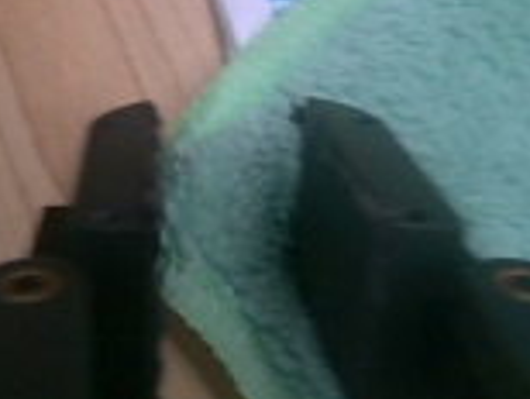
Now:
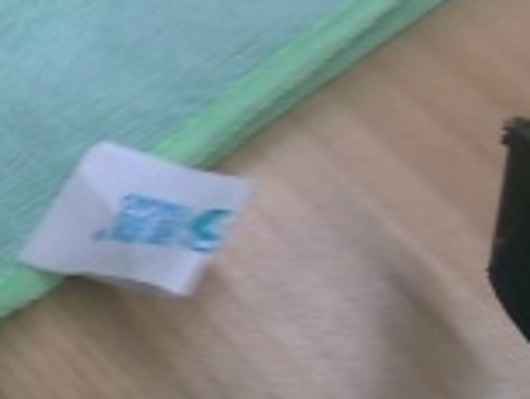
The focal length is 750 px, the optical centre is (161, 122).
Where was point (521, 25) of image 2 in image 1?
out of view
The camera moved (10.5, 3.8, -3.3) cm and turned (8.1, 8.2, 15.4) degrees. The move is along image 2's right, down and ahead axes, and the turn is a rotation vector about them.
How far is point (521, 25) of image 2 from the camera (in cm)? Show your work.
Match in image 1: out of view, so can't triangulate
Depth by eye ≈ 14.4 cm
